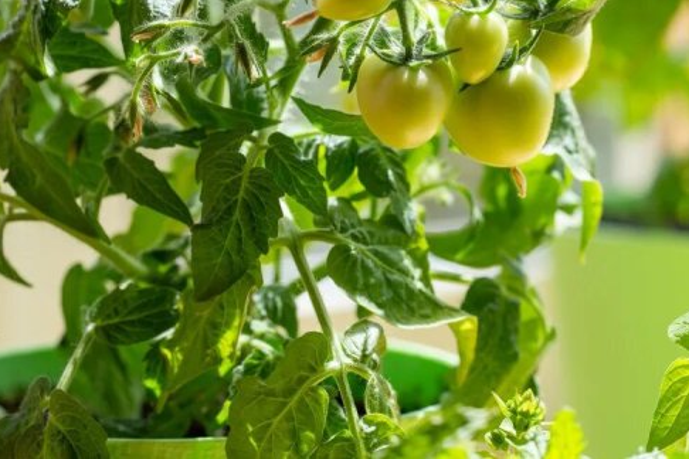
[request] Tell me how far into the scene the cluster of green tomatoes located at column 462, row 78 sits, measured from the camera.
[reply] 510 millimeters.
[request] What depth does the camera see the hairy plant stem located at column 325, row 327 at?
[reply] The hairy plant stem located at column 325, row 327 sits about 548 millimeters away.
[request] distance from camera to the yellow-green tomato located at column 503, row 115?
[reply] Depth: 506 millimeters.
[request] Let's figure out how wide the yellow-green tomato located at column 503, row 115 is.
[reply] Something like 27 millimeters.
